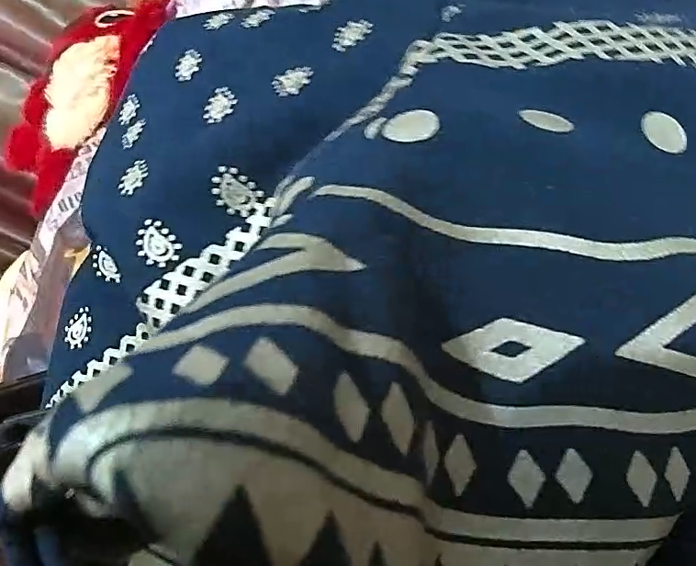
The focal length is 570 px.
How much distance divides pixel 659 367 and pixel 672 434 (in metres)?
0.01

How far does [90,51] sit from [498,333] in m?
0.67

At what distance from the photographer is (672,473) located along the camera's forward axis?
6.9 centimetres

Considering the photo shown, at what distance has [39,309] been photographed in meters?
0.40

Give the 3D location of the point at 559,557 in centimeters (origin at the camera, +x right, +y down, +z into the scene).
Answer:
(2.7, 3.6, 6.3)

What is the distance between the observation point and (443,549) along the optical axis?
63mm

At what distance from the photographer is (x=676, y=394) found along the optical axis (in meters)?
0.07

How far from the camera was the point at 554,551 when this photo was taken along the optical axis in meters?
0.06

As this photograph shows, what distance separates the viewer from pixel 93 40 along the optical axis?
58.7 centimetres

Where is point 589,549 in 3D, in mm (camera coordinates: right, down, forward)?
(32, 35, 64)

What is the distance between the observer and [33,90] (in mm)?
638

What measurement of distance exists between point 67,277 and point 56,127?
0.975ft

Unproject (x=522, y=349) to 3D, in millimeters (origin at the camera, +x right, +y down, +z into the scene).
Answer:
(24, 9, 75)

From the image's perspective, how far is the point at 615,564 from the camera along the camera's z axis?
6.4 centimetres

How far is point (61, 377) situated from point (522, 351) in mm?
175

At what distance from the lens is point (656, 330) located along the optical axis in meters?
0.07

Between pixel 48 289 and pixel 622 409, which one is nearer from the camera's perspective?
pixel 622 409
